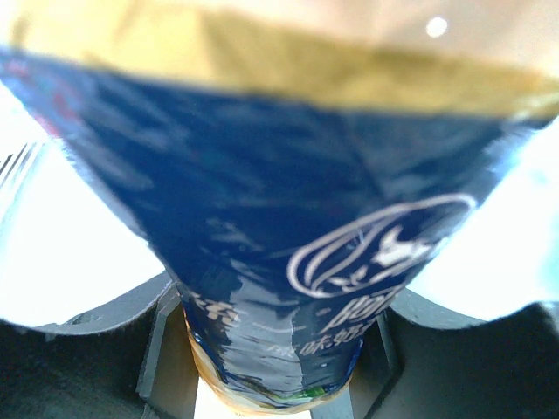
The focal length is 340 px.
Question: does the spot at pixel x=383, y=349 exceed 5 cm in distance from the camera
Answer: Yes.

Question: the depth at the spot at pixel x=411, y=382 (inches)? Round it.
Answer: I'd say 3 in.

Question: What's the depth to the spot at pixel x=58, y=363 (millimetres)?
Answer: The camera is 50 mm from the spot at pixel x=58, y=363.

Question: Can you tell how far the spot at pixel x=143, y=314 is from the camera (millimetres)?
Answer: Approximately 79 mm.

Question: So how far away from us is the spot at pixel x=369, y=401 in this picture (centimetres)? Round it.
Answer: 9 cm.

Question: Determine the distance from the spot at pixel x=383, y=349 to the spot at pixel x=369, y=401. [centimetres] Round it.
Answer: ~2 cm

